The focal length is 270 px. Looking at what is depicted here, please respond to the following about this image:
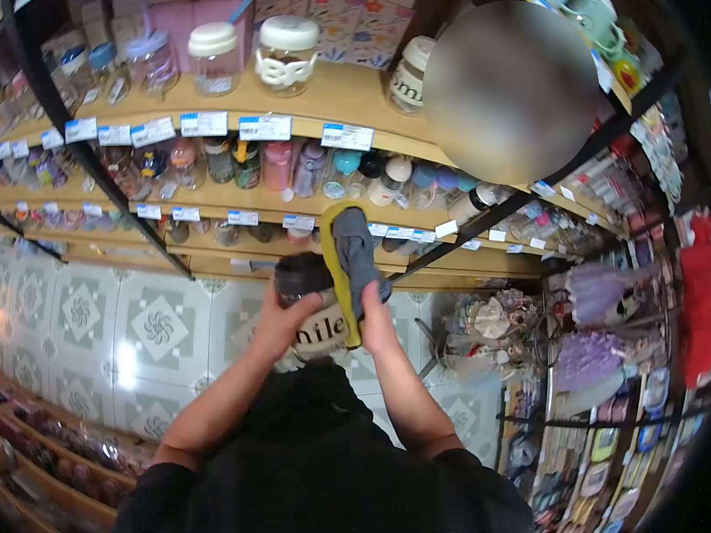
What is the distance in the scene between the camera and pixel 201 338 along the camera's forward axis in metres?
1.162

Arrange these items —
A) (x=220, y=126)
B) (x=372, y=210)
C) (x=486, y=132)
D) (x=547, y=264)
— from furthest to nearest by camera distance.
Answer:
(x=547, y=264)
(x=372, y=210)
(x=486, y=132)
(x=220, y=126)

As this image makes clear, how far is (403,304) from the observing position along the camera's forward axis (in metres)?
1.529

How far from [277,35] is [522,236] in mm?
970

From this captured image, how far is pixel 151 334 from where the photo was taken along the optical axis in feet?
3.474

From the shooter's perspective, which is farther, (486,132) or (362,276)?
(486,132)

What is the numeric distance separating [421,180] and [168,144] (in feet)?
2.013

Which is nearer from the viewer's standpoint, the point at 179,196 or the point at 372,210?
the point at 179,196

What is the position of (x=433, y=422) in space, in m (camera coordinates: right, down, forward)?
(0.124, 0.236, 0.354)

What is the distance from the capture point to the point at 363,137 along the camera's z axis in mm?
395

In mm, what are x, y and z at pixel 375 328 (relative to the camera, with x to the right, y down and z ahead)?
(24, 74, 320)

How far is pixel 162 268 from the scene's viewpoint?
3.846 ft

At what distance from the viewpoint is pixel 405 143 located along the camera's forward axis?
455mm

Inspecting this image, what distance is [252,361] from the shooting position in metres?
0.303

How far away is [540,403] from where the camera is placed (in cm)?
124.1

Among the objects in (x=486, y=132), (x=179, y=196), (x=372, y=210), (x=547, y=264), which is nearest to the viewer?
(x=486, y=132)

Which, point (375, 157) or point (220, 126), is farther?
point (375, 157)

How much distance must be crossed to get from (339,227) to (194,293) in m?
1.239

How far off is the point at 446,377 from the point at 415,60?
1447 millimetres

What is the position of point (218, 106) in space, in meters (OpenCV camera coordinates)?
(-0.223, -0.267, 0.356)

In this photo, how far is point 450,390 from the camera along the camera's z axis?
53.79 inches

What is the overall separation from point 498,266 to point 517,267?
119mm

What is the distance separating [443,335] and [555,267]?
84.7 centimetres
